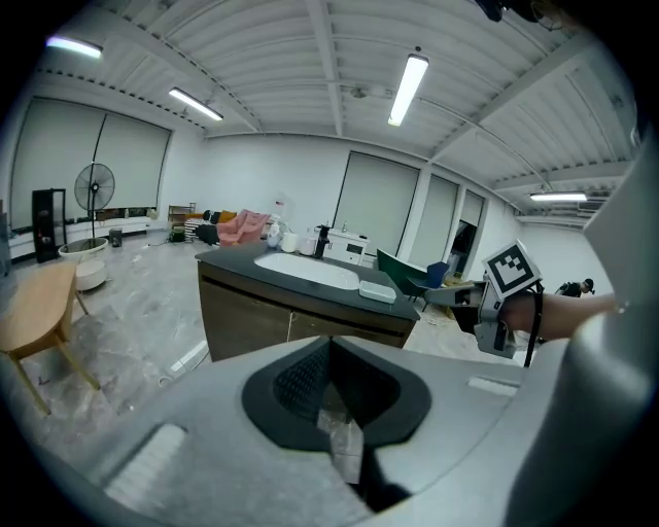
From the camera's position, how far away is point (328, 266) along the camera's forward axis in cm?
76.9

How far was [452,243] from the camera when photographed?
3.134m

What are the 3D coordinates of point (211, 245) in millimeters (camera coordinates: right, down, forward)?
(-2508, -361, 2844)

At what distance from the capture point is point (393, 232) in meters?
3.344

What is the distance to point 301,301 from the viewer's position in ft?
1.504

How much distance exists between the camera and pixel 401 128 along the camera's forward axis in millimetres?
2173

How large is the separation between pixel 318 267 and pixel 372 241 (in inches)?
115.80

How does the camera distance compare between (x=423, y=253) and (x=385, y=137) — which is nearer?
(x=385, y=137)

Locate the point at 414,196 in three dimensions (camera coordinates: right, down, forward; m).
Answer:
(1.917, -1.500, 3.099)

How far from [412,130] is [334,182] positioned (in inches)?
73.88

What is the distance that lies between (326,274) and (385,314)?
0.289 metres

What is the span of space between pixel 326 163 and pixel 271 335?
3.546m

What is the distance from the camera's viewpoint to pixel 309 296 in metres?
0.450

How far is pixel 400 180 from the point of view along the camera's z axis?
3.085m

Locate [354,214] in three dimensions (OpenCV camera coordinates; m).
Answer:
(0.560, -1.059, 3.329)

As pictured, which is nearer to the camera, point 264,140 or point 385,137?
point 385,137

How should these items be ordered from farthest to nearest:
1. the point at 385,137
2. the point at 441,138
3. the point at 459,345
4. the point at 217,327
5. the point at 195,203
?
the point at 195,203 > the point at 385,137 > the point at 441,138 > the point at 459,345 > the point at 217,327

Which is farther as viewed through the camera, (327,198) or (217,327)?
(327,198)

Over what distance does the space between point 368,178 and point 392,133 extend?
107.9 cm

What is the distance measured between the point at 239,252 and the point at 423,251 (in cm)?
378.5

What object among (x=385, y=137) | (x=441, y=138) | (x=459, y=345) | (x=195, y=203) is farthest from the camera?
(x=195, y=203)

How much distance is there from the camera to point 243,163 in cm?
316.5

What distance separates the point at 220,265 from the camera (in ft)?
1.548
